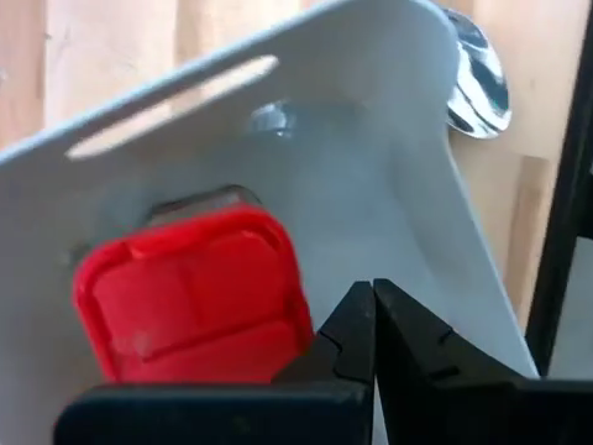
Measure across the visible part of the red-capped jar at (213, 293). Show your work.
Physical size: about 4.7 cm
Opposite edges: (84, 327), (299, 271)
Size in pixels = sqrt((299 - 84)^2 + (327 - 271)^2) = 222 px
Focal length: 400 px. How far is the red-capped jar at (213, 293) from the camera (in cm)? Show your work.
Depth = focal length * physical size / size in pixels = 400 * 4.7 / 222 = 8.5 cm
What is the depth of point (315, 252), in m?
0.179
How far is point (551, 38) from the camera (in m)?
0.191
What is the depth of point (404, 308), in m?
0.085
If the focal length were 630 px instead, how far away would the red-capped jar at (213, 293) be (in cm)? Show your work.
Depth = focal length * physical size / size in pixels = 630 * 4.7 / 222 = 13.3 cm
